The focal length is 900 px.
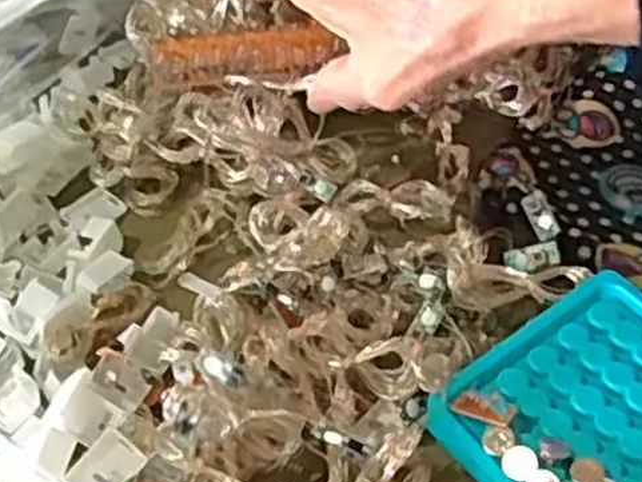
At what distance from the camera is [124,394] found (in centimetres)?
36.0

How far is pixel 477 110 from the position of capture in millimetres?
442

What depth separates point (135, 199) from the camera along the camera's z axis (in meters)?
0.45

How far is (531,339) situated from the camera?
345 millimetres

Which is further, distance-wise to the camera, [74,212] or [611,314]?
[74,212]

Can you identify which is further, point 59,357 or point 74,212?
point 74,212

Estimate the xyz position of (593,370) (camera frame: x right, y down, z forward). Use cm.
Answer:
(10.2, 4.9, 33.3)

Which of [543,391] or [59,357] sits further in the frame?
[59,357]

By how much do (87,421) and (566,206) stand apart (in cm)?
22.4

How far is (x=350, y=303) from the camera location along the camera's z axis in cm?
36.3

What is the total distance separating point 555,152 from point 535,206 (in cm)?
5.6

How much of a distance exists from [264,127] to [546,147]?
0.13m

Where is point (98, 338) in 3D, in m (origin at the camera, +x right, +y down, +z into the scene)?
(-0.095, 0.041, 0.381)

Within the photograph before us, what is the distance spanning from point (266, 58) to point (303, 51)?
1.8 cm

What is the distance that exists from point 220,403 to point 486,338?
11.3 cm

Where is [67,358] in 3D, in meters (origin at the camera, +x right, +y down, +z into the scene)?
(-0.107, 0.050, 0.378)

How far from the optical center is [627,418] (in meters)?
0.32

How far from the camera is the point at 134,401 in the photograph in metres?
0.36

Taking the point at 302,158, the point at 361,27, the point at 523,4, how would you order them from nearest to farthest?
the point at 523,4 → the point at 361,27 → the point at 302,158

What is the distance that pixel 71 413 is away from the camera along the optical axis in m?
0.34

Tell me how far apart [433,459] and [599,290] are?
0.09 metres

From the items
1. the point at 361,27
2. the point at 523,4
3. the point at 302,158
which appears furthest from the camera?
the point at 302,158

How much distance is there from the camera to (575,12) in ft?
1.03
